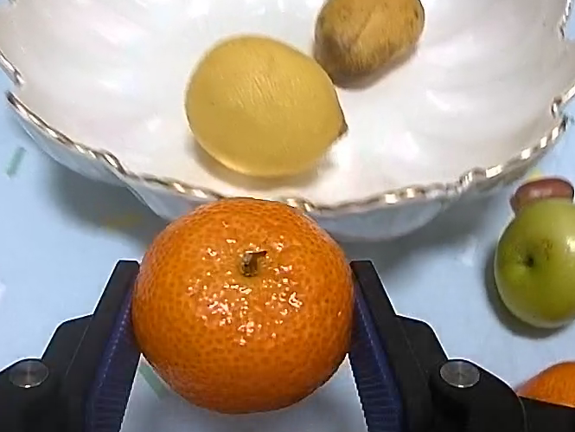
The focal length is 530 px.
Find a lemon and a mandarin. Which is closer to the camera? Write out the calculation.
Lemon: at (265, 114), depth ≈ 19.3 cm
Mandarin: at (241, 293), depth ≈ 9.1 cm
Comparison: 9.1 < 19.3
Answer: mandarin
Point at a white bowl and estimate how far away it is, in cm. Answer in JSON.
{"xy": [111, 12], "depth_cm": 28.4}
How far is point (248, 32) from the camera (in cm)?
30.1
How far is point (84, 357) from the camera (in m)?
0.08
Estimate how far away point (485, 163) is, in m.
0.20
